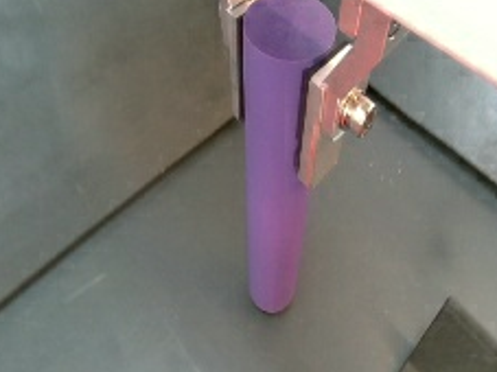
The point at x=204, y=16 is 6.1 centimeters above the table.
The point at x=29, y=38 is 8.8 centimeters above the table.
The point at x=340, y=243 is 0.0 centimeters above the table.
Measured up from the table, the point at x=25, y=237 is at 2.3 centimeters.
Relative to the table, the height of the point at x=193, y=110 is 2.4 centimeters.
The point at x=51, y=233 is 1.8 centimeters above the table.
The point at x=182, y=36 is 5.8 centimeters above the table.
